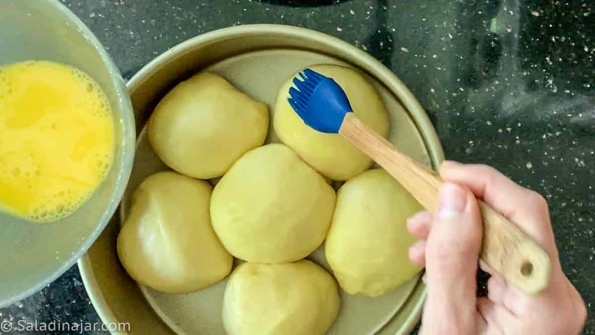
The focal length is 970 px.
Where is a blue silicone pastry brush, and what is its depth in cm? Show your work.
Position in the image: (419, 179)
Endpoints: (294, 81), (547, 281)
Apparent size = √((547 - 294)² + (281 - 81)²) = 323 px
Real size ≈ 18.0 cm
Depth = focal length · real size / apparent size = 970 · 18.0 / 323 = 54.1 cm
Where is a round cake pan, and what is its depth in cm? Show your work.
Position in the image: (260, 81)
Endpoints: (141, 331), (343, 42)
Apparent size = √((343 - 141)² + (331 - 42)²) = 353 px
Real size ≈ 24.2 cm
Depth = focal length · real size / apparent size = 970 · 24.2 / 353 = 66.5 cm
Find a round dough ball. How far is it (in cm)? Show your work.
Position in the image: (372, 234)
Endpoints: (367, 294), (377, 169)
Apparent size = √((377 - 367)² + (294 - 169)²) = 125 px
Real size ≈ 8.2 cm
Depth = focal length · real size / apparent size = 970 · 8.2 / 125 = 63.6 cm
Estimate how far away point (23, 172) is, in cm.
62.3
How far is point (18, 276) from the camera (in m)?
0.619
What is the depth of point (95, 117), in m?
0.614
